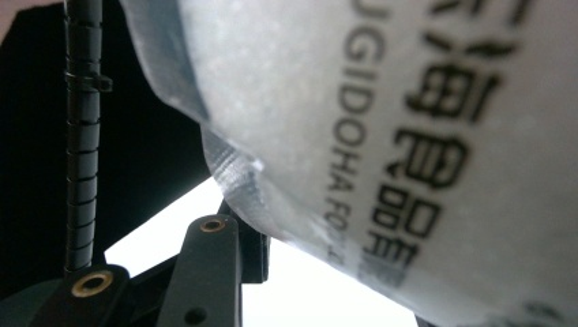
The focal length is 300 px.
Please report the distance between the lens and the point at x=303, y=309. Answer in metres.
0.237 m
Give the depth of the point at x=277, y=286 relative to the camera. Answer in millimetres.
262 mm
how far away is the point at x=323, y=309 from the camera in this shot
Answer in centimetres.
23.1 cm
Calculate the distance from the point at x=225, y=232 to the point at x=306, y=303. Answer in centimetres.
18.5 cm
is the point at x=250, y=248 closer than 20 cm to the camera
yes
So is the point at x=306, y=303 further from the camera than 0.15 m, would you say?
yes
